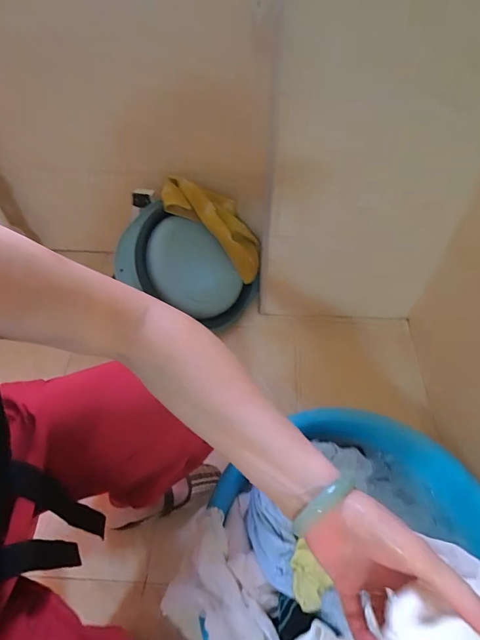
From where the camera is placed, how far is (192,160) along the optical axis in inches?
35.07

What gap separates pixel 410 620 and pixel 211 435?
183 mm

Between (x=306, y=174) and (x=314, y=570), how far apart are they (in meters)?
0.672

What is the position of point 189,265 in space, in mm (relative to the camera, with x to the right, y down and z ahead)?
(-138, -147, 1031)

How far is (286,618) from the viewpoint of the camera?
53.1 centimetres

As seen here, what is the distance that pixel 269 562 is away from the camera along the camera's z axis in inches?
23.16

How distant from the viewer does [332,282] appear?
3.081ft

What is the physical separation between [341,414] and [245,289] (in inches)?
17.34

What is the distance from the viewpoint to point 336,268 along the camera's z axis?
901mm

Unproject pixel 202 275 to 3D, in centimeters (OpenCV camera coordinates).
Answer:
(-10.3, -12.2, 103.7)

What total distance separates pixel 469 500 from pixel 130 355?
0.648 m

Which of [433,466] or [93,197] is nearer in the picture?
[433,466]

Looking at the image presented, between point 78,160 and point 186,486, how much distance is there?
0.780 meters

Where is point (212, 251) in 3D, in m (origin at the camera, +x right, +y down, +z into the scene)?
(-0.073, -0.180, 0.999)

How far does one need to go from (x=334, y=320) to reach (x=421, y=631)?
83.4 cm

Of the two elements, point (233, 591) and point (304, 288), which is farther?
point (304, 288)

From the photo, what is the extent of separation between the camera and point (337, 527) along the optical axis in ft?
0.925

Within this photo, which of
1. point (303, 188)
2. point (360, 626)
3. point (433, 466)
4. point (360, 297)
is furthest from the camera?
point (360, 297)

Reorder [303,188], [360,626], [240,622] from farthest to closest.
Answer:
[303,188]
[240,622]
[360,626]

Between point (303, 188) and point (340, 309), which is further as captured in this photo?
point (340, 309)

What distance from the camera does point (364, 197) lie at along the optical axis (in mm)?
716

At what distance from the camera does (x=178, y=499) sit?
753 millimetres

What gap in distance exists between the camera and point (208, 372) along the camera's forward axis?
327mm
